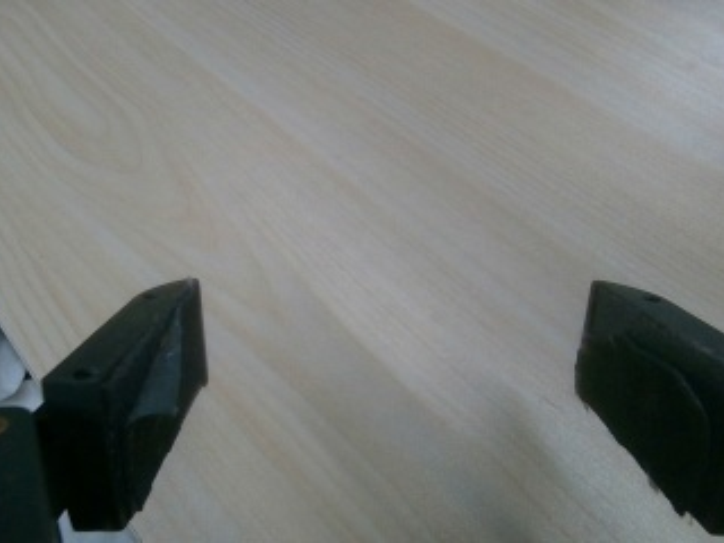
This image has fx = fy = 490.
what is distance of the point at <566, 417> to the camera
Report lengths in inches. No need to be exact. Somewhere near 5in.
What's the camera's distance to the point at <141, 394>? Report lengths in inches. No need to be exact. Estimated at 3in.
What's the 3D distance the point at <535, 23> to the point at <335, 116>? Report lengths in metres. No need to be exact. Approximately 0.09m.
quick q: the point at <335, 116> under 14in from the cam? yes
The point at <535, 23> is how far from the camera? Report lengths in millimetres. Approximately 194mm.
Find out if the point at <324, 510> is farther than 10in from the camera no
